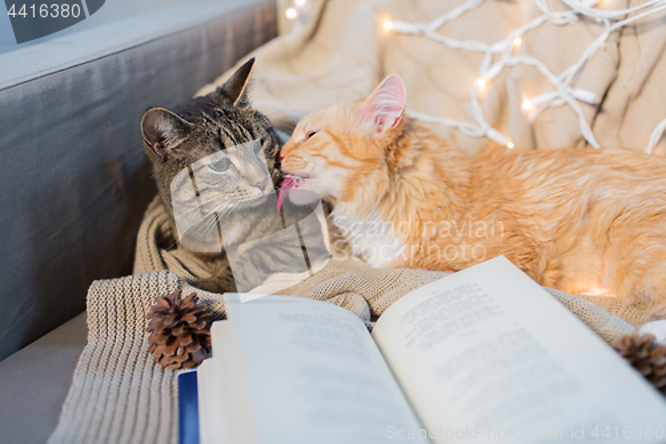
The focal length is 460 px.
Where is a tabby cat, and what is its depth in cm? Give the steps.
Location: (213, 171)
Edge pixels: (211, 94), (219, 291)
Apparent span = sqrt((219 - 211)**2 + (291 - 94)**2) = 197 px
Real span ~ 18.6 cm
Depth = focal length * real span / apparent span = 460 * 18.6 / 197 = 43.4 cm
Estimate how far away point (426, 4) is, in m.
0.564
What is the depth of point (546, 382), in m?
0.278
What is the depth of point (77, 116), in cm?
43.0
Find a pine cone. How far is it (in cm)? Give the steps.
Location: (179, 331)
Edge pixels: (177, 290), (181, 367)
Apparent span = sqrt((181 - 177)**2 + (367 - 290)**2) = 77 px
Real span ~ 5.8 cm
Depth = focal length * real span / apparent span = 460 * 5.8 / 77 = 34.6 cm
